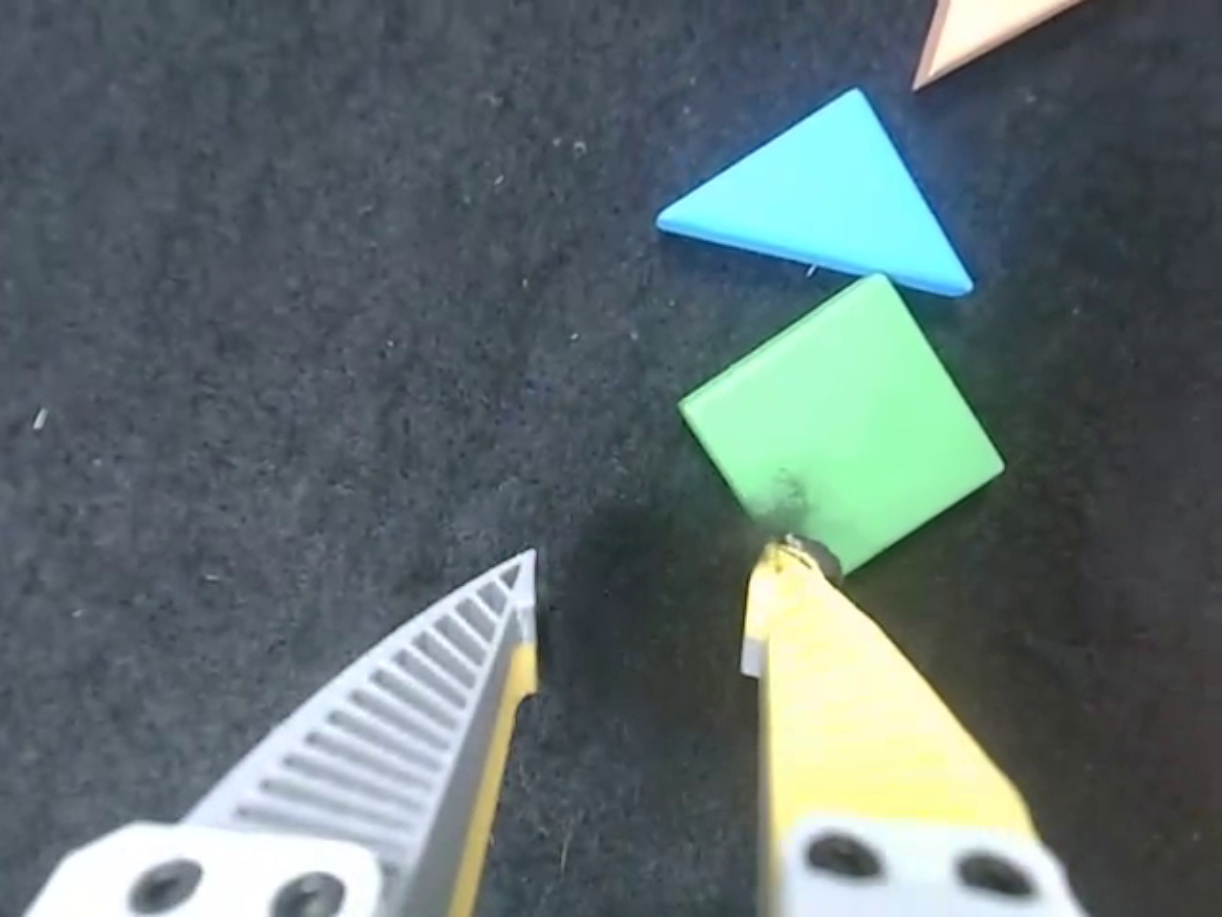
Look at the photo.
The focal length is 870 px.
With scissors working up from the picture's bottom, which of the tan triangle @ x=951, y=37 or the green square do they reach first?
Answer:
the green square
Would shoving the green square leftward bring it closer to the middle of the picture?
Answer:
yes
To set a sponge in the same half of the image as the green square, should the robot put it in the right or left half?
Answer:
right
